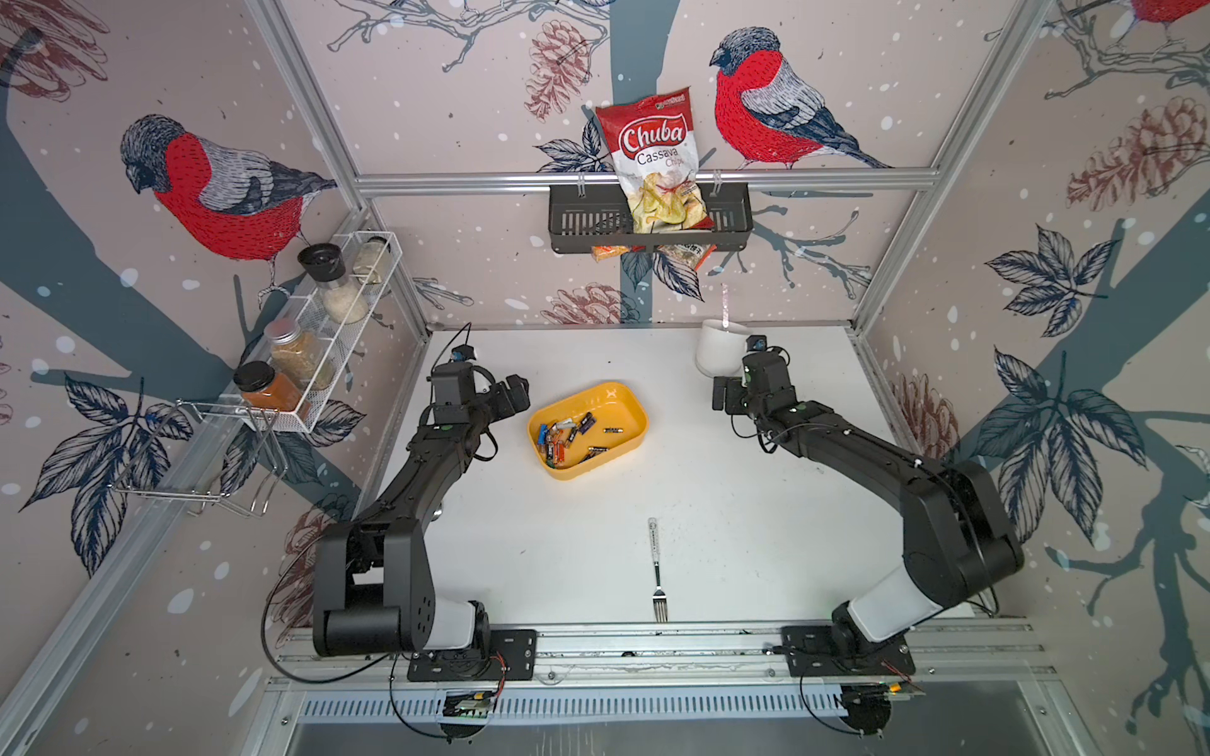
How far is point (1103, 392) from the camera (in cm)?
65.2
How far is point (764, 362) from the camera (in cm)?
70.5
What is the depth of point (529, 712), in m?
0.71
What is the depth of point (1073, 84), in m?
0.68
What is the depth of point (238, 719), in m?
0.69
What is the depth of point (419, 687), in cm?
72.5
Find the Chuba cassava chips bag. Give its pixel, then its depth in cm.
(651, 141), 83.3 cm
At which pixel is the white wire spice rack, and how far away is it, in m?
(300, 353), 0.656 m
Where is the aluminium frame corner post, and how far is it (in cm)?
(352, 170), 92.1 cm
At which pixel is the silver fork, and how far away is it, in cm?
(660, 601), 80.1 cm
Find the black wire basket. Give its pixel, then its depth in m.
(593, 222), 1.084 m
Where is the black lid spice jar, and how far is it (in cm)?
(345, 302), 78.2 cm
